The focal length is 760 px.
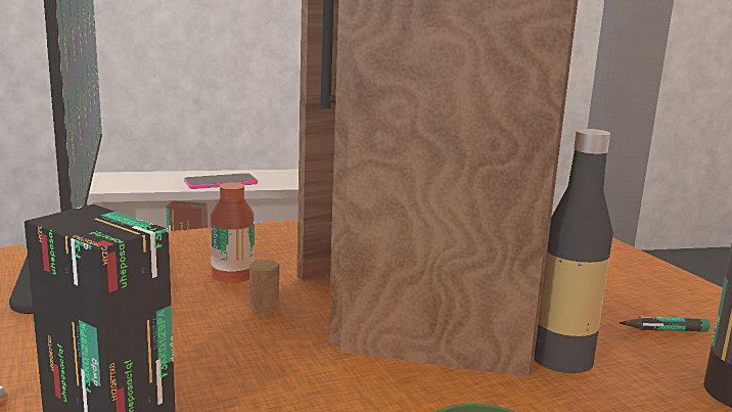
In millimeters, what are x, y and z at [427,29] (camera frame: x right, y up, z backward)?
(53, 152, -653)

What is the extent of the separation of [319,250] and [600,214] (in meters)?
0.354

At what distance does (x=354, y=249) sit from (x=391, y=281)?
4.7cm

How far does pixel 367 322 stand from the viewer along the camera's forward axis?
741 mm

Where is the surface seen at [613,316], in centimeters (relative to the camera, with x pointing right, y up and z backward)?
(28.2, -12.6, -86.9)

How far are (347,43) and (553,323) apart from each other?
328mm

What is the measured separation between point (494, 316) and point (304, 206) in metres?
0.282

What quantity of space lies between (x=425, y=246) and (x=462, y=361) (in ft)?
0.397

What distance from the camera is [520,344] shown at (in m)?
0.718

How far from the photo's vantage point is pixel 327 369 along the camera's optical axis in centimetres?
72.1

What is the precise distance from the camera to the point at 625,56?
96.97 inches

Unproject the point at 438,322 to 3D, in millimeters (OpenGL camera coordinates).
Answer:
(69, -112, -727)

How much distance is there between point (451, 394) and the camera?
68.9 cm

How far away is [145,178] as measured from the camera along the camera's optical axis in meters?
1.617

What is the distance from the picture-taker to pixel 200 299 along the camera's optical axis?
861mm

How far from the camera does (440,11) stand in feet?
2.122

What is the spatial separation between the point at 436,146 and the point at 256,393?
0.274 metres

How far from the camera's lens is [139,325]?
0.539 meters
